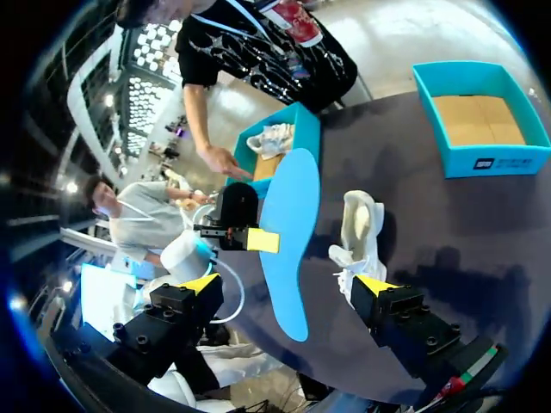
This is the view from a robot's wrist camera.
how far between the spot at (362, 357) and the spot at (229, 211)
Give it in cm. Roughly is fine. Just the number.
50

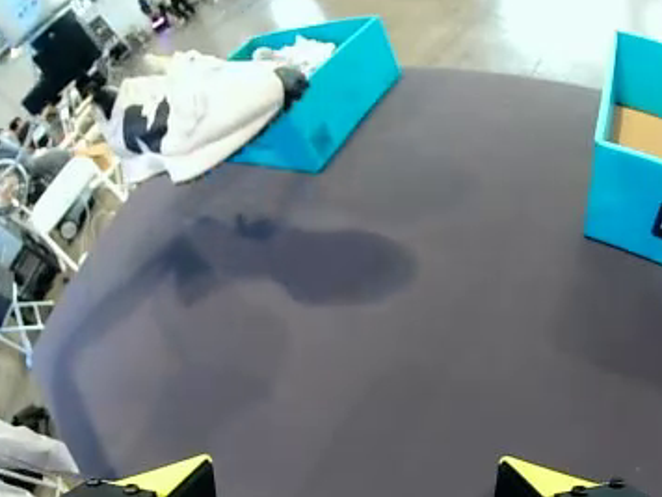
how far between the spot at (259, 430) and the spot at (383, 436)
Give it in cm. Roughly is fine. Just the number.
15

